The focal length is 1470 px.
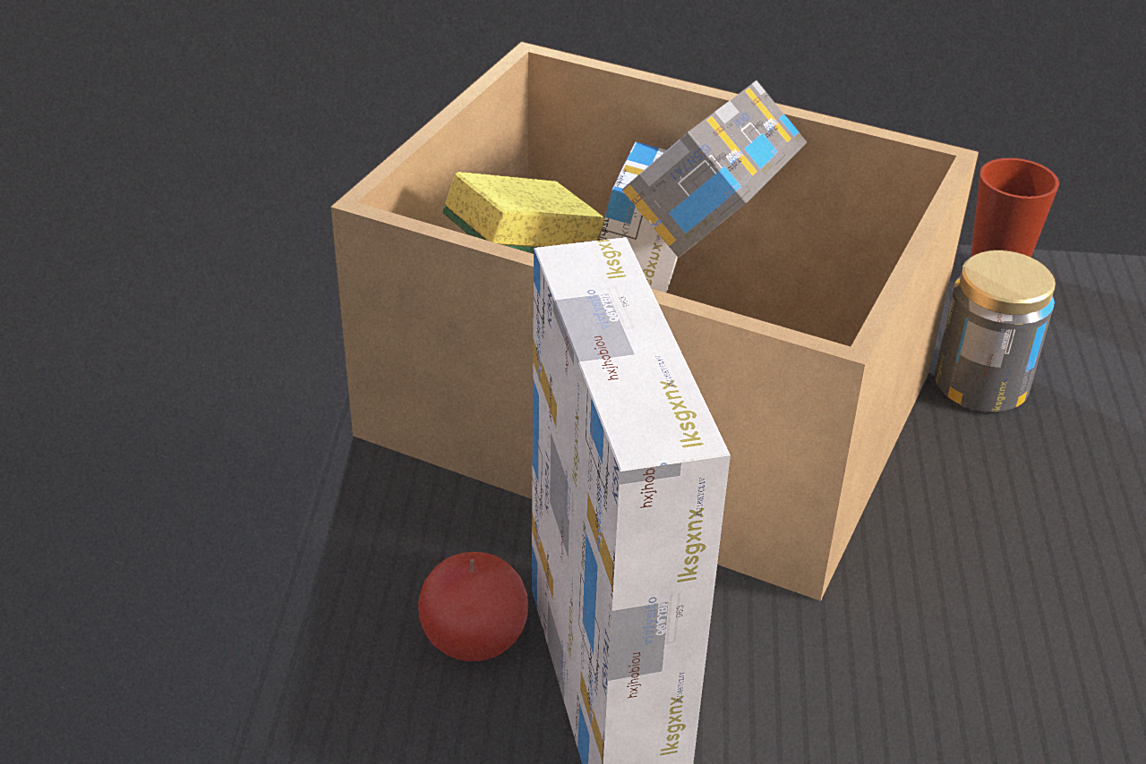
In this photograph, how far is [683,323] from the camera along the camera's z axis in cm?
98.0

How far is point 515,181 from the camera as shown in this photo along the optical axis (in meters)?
1.14

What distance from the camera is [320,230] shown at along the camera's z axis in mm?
2571

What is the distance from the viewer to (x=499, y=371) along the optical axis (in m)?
1.08

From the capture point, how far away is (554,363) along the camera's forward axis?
0.87 meters

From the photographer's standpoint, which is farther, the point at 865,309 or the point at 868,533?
the point at 865,309

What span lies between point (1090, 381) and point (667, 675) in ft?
2.01

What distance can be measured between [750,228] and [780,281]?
0.181 feet

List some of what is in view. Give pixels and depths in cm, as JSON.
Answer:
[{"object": "cup", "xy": [1011, 212], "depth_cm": 131.5}, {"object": "box", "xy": [714, 168], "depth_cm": 102.6}]

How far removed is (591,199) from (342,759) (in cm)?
57.4

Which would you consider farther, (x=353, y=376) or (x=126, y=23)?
(x=126, y=23)

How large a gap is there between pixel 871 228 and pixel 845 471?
29.3 cm

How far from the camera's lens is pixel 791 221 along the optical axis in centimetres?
124.1

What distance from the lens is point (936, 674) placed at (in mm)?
1021

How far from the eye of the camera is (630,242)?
44.85 inches

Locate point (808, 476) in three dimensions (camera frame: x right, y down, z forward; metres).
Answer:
(0.161, 0.065, 1.009)

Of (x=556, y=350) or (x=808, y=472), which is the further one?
(x=808, y=472)

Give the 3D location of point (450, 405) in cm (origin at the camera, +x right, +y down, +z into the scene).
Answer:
(-9.4, 1.8, 112.9)
